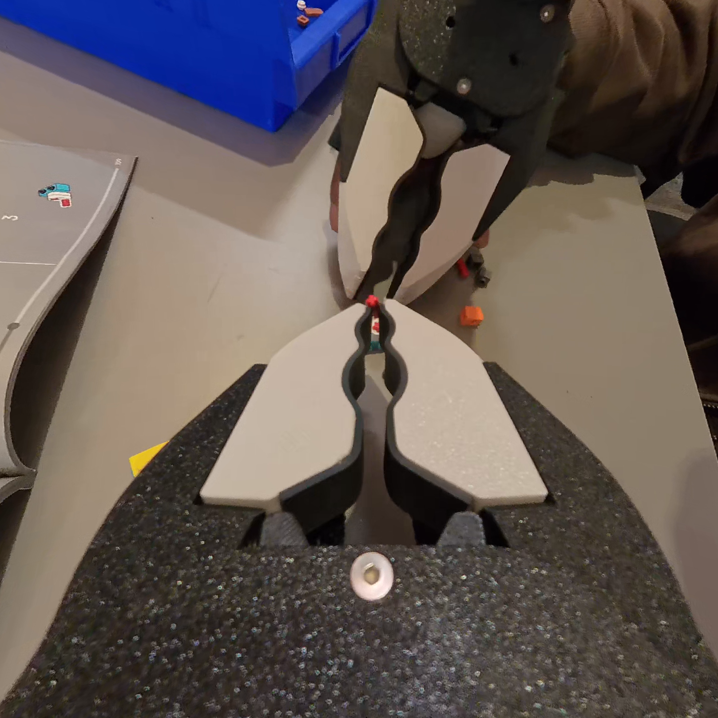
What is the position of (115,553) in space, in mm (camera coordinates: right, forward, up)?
(-38, 60, -30)

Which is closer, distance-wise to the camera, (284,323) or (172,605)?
(172,605)

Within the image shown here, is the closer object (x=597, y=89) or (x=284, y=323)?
(x=284, y=323)

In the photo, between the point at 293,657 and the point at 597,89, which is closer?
the point at 293,657

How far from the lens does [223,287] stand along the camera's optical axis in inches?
7.39

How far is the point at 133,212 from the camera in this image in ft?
0.643

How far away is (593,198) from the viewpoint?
278 millimetres

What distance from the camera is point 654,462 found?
19.0 cm

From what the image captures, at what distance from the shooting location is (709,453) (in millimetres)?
199

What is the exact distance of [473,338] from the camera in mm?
202

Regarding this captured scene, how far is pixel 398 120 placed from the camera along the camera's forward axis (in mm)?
147

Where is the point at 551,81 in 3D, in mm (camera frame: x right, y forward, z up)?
(82, 140, 118)

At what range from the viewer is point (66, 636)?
0.052m

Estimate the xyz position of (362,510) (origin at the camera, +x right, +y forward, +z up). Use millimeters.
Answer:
(2, 157, -63)

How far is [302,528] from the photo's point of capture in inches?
2.92

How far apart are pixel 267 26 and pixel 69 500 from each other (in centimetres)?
23.5

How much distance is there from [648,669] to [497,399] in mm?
49

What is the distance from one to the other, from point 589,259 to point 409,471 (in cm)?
25.5

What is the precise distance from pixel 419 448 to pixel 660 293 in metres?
0.276

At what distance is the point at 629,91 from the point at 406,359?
30.1 centimetres

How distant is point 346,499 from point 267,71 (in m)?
0.237

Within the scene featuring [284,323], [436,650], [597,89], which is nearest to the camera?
[436,650]

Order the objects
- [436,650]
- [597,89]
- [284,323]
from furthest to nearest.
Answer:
1. [597,89]
2. [284,323]
3. [436,650]
